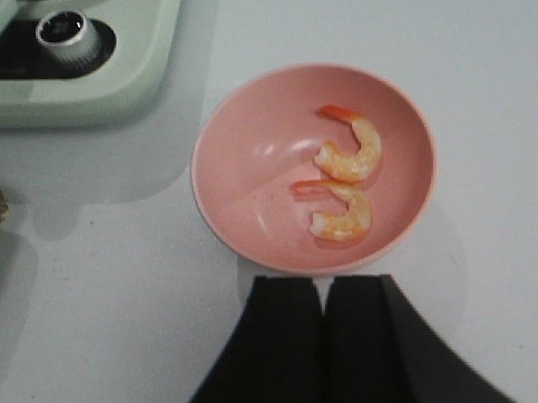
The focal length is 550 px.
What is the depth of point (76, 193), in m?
0.369
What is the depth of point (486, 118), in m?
0.377
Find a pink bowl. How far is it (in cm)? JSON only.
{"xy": [257, 144], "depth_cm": 34.8}
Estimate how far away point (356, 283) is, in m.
0.110
